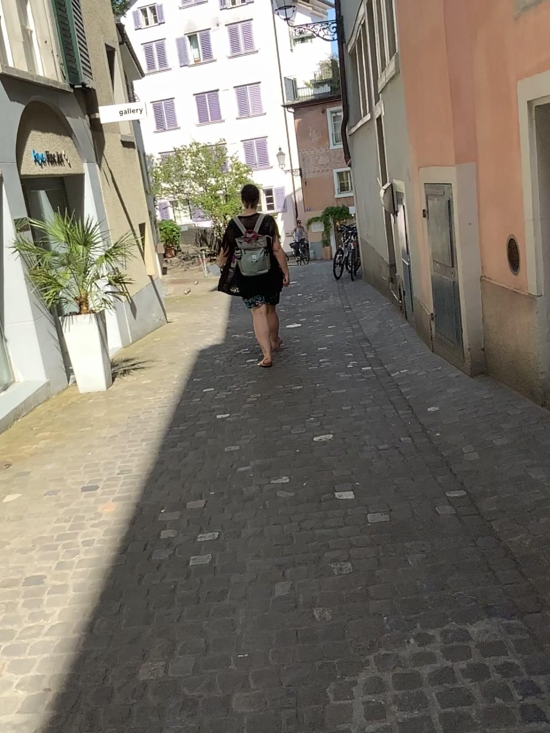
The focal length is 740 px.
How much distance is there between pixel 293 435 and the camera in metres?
4.54

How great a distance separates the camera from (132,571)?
3012mm

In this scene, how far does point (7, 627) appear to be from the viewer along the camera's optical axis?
2.71 meters

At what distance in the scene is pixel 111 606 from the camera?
2760 mm

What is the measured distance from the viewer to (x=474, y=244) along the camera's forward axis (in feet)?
16.1

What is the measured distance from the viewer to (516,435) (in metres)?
3.99

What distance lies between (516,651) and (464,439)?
1964 mm

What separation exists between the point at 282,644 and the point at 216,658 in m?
0.22

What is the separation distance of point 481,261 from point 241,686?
3.41m

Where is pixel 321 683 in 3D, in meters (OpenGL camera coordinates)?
(0.14, -0.93, -2.19)

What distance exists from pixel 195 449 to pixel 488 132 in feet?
8.41

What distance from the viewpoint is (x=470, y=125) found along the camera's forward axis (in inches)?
182

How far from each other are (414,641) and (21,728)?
1.19 m

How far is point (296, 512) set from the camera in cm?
342

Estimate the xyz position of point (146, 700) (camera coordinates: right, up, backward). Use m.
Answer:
(-0.38, -0.98, -2.20)

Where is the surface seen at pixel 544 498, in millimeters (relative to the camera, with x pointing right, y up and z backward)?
(1152, -565, -3178)

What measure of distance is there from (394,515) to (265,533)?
1.87 ft

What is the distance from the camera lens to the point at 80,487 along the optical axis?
160 inches
